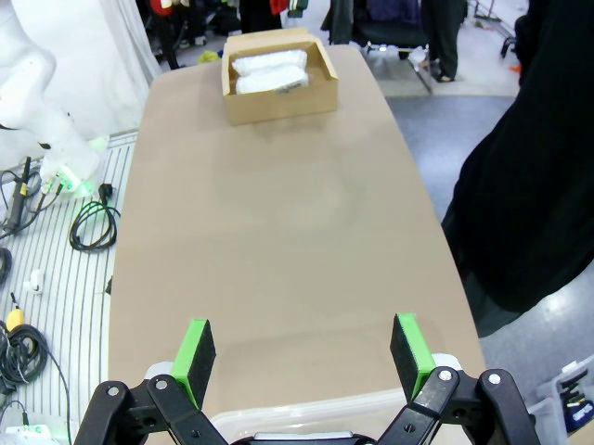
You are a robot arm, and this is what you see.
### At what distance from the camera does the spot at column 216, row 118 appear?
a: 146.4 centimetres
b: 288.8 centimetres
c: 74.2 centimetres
c

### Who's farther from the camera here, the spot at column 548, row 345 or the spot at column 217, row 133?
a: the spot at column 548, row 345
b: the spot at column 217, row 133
a

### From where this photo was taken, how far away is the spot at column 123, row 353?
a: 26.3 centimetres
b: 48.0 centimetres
b

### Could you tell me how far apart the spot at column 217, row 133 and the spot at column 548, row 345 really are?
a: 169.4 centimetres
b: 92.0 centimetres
a

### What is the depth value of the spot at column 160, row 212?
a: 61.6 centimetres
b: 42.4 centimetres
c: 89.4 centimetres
a

